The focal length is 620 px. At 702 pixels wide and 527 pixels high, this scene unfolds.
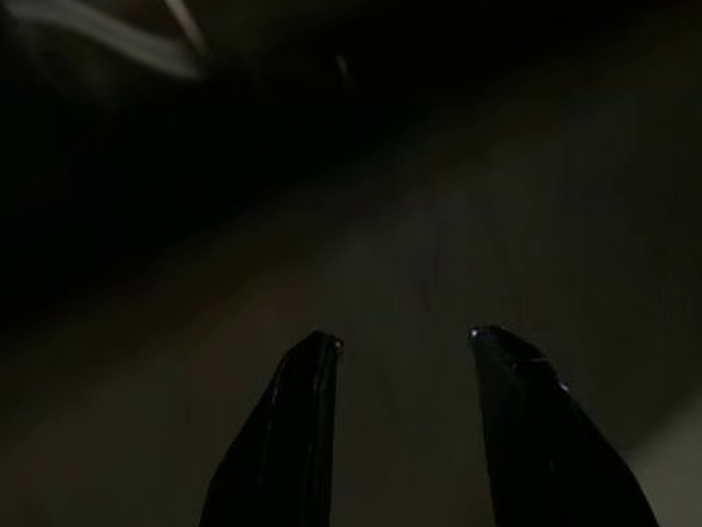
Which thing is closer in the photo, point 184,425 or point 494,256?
point 184,425

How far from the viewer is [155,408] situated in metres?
0.33

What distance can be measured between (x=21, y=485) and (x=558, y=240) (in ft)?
1.29

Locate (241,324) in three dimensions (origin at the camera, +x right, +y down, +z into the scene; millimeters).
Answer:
(-60, 33, 332)

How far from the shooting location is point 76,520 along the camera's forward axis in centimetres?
33.3

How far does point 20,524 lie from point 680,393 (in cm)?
82.6

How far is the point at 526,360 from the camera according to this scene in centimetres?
8.8

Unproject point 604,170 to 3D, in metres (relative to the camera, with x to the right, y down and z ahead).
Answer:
(0.197, -0.072, 0.469)

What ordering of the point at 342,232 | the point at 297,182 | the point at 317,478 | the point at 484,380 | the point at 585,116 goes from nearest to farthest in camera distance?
1. the point at 317,478
2. the point at 484,380
3. the point at 297,182
4. the point at 342,232
5. the point at 585,116

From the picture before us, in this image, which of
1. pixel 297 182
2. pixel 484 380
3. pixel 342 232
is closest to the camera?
pixel 484 380

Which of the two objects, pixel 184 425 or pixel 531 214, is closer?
pixel 184 425

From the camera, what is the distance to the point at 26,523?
31.6 cm

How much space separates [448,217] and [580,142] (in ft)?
0.41

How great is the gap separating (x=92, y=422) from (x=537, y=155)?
0.32 m

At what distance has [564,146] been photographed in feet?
1.40

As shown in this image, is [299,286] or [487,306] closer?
[299,286]

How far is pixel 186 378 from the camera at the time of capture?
32.8 cm

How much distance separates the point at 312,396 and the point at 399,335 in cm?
33.3

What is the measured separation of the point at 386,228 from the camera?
361 mm

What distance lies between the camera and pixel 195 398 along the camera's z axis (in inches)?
13.30

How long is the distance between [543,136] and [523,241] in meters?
0.08

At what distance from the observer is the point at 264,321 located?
0.34 metres

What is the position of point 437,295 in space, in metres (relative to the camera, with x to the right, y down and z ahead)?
(0.060, 0.022, 0.419)
